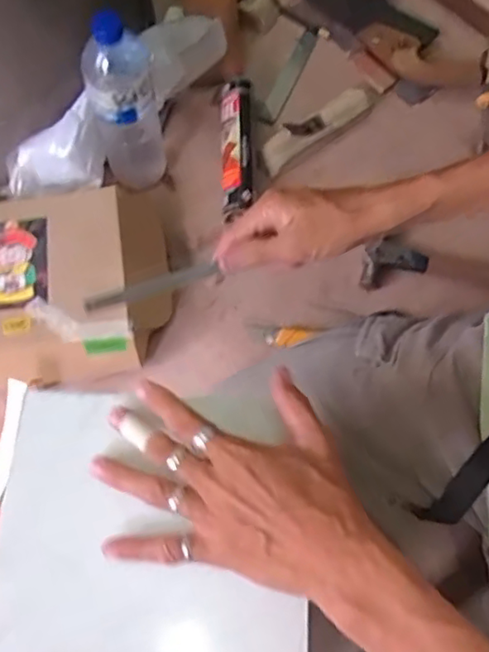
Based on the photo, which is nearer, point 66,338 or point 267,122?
point 66,338

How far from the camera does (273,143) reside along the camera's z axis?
0.900m

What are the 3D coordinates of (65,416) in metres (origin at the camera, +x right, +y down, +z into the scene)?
(-0.124, 0.063, 0.417)

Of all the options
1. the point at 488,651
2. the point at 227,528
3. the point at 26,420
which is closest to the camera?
the point at 488,651

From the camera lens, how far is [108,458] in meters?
0.398

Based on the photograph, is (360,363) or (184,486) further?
(360,363)

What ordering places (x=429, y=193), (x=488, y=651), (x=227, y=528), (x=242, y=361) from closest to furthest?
(x=488, y=651) < (x=227, y=528) < (x=429, y=193) < (x=242, y=361)

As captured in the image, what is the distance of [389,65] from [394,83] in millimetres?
35

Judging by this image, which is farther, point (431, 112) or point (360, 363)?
point (431, 112)

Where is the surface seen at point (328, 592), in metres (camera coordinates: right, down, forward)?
(0.046, 0.147, 0.338)

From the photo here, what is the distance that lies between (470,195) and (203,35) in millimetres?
543

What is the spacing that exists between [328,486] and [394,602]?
71mm

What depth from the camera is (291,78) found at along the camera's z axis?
3.240 feet

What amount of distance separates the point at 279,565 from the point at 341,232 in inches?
10.01

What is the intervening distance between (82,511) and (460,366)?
332 mm

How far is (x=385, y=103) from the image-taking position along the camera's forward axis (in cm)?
95.7

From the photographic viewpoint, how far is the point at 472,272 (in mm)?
848

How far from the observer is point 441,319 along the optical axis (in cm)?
57.2

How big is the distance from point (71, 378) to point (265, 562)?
48.6cm

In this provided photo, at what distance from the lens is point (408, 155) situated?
3.164 feet

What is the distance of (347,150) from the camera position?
3.101 feet

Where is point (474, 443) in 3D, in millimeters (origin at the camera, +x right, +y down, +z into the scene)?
(195, 100, 531)

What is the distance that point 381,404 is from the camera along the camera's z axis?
55.3 centimetres
